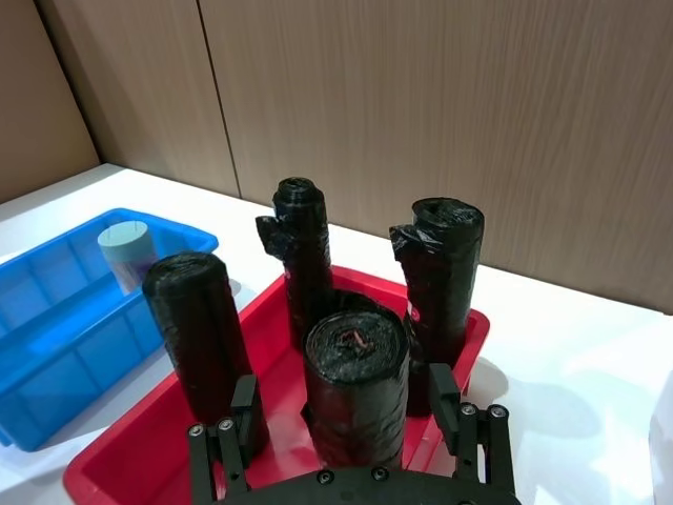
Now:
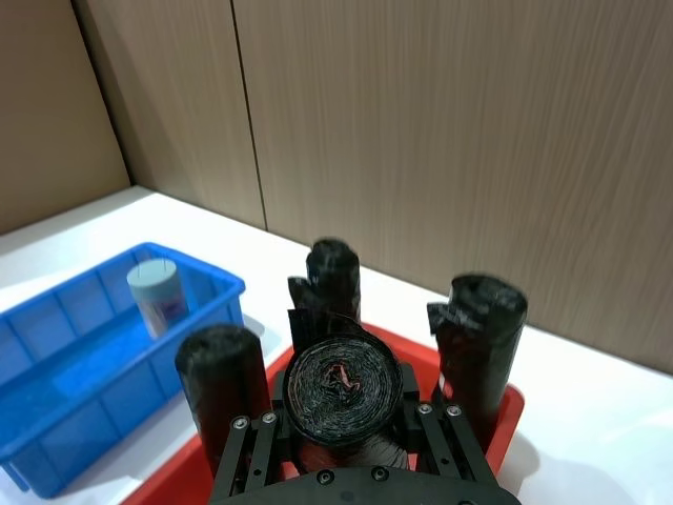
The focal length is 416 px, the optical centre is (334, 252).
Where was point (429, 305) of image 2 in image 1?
[392, 229]
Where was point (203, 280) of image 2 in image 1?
[176, 239]
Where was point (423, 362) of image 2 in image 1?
[393, 296]
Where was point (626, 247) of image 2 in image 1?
[584, 181]
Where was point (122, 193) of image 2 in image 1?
[91, 170]
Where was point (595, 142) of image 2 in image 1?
[551, 77]
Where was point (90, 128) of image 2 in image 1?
[54, 105]
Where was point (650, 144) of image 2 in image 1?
[601, 74]
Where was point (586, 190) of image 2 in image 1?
[544, 127]
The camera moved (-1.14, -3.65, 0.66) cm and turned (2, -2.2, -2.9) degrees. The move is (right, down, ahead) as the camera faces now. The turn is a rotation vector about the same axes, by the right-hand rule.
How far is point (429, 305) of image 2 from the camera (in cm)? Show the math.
Same point in image 1: (392, 229)
Lens distortion: small
Without the rotation = (392, 229) rotated by (-2, 2.2, 2.9) degrees = (409, 247)
Parallax in y = 247 - 305 = -58 px
Pixels from centre = 247 - 252 = -5 px
Depth = (focal length * move down - pixels from centre * move ahead) / parallax = (416 * (-3.65) - (-5) * 0.66) / (-58) = (-1518.4 - (-3.3)) / (-58) = -1515.1 / (-58) = 26.1 cm
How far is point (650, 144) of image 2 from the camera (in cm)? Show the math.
Same point in image 1: (601, 74)
Lens distortion: small
Without the rotation = (601, 74) rotated by (-2, 2.2, 2.9) degrees = (629, 101)
Parallax in y = 101 - 144 = -43 px
Pixels from centre = 101 - 252 = -151 px
Depth = (focal length * move down - pixels from centre * move ahead) / parallax = (416 * (-3.65) - (-151) * 0.66) / (-43) = (-1518.4 - (-99.66)) / (-43) = -1418.74 / (-43) = 33.0 cm
